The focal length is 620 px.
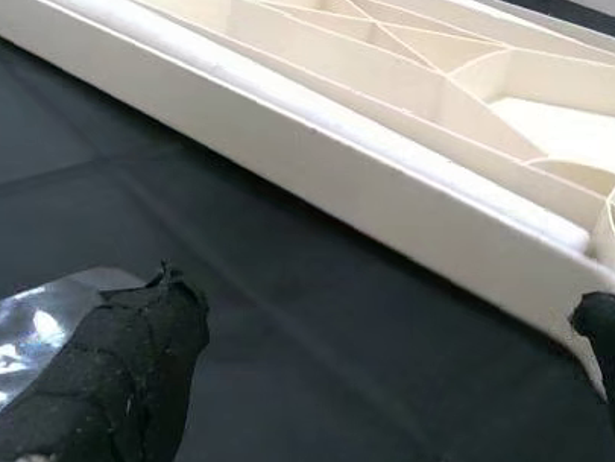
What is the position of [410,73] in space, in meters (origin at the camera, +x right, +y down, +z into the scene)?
(0.049, -0.074, 0.288)

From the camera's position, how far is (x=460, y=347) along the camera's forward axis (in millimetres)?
189

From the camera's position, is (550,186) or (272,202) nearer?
(550,186)

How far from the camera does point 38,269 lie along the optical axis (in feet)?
0.66

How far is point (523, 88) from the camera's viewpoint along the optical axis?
1.204 ft

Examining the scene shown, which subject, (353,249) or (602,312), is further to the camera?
(353,249)

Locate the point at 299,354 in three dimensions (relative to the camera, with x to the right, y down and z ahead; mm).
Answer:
(-2, 36, 182)

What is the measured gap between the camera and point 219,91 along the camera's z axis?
0.25m

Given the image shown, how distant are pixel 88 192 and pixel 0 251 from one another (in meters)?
0.04

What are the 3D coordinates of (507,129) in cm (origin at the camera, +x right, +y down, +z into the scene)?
(8.3, -4.1, 24.8)

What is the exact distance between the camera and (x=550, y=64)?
35.9 cm

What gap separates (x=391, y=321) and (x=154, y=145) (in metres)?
0.14

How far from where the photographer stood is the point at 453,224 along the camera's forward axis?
0.21 metres

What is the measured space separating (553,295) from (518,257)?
16 mm

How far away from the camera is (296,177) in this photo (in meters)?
0.24

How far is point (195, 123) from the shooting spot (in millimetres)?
270

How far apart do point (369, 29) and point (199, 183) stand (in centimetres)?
16.4

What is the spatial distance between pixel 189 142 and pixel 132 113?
3.7 cm

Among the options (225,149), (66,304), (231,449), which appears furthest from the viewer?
(225,149)

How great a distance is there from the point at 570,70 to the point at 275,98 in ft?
0.67

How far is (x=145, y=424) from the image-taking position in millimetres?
75

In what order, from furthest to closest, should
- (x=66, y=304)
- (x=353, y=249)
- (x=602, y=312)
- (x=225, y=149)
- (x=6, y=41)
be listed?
(x=6, y=41), (x=225, y=149), (x=353, y=249), (x=66, y=304), (x=602, y=312)

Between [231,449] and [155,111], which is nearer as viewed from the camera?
[231,449]
